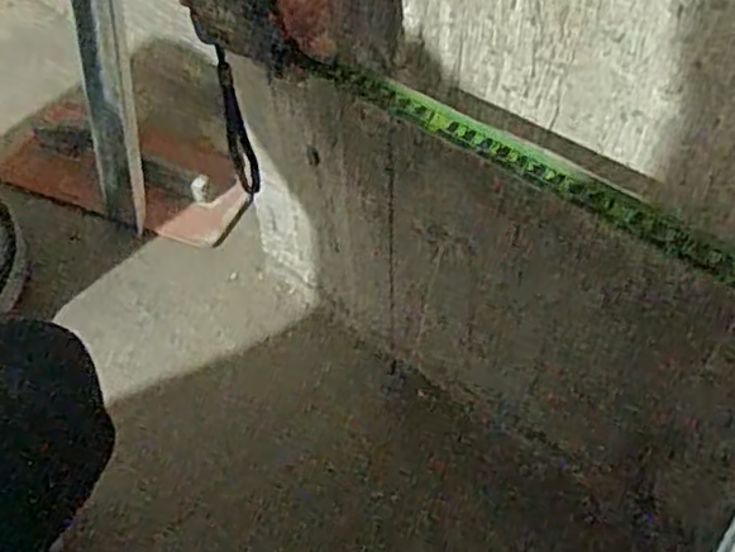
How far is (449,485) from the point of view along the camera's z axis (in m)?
0.672

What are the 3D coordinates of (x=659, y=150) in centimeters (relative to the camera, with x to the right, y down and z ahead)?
(14.2, -6.1, 38.6)

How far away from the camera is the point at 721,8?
318mm

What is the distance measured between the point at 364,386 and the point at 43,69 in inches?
27.52

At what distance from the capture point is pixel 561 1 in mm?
363

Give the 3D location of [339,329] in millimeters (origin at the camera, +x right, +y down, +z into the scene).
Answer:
(-27, 52, 750)

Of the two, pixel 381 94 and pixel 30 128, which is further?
pixel 30 128

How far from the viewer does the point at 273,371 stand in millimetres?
744

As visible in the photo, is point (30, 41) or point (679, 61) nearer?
point (679, 61)

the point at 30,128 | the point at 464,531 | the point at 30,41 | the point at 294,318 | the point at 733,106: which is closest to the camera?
the point at 733,106

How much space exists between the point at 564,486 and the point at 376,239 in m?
0.256

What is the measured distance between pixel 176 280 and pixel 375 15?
1.524 feet

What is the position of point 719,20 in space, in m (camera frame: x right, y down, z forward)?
(0.142, -0.103, 0.322)

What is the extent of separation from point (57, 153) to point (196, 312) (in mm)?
303

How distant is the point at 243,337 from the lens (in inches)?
30.32

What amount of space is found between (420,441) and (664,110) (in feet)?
1.333

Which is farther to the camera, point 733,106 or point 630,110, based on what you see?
point 630,110

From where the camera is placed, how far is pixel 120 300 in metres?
0.806

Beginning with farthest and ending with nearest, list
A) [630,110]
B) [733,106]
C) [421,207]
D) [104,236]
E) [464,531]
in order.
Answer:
[104,236], [464,531], [421,207], [630,110], [733,106]

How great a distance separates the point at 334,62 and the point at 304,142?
0.610 feet

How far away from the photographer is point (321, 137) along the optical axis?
566 millimetres

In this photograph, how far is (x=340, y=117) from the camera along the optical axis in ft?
1.742

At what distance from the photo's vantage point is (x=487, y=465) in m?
0.673
